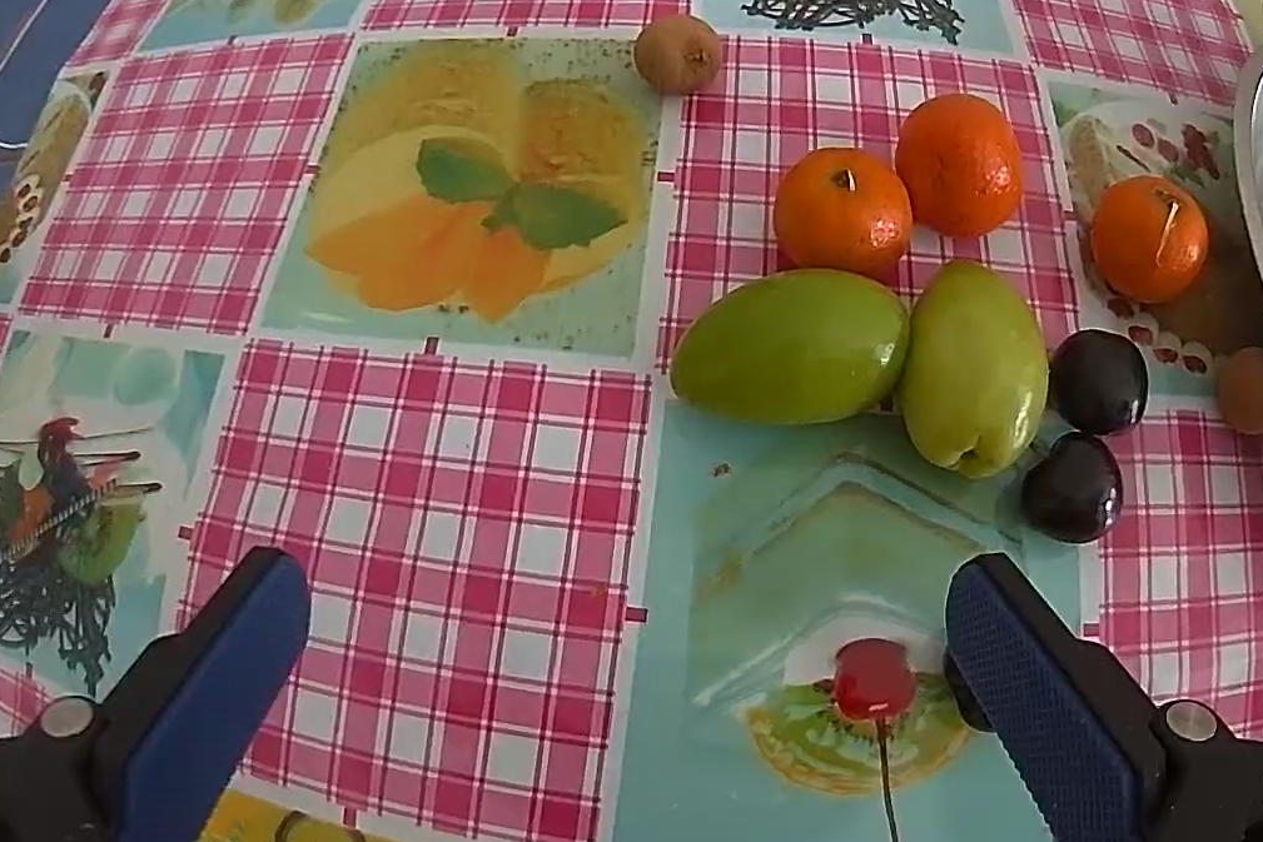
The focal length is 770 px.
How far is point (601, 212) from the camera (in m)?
0.22
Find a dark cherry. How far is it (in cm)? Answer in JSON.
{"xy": [1098, 382], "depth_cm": 16.5}
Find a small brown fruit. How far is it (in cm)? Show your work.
Pixel: (681, 54)
Edge pixels: (649, 25), (707, 83)
Apparent span = sqrt((707 - 649)^2 + (83 - 25)^2) = 82 px
Real span ≈ 2.5 cm
Depth = focal length * real span / apparent span = 770 * 2.5 / 82 = 23.5 cm
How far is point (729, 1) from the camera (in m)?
0.25
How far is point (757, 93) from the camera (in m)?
0.23
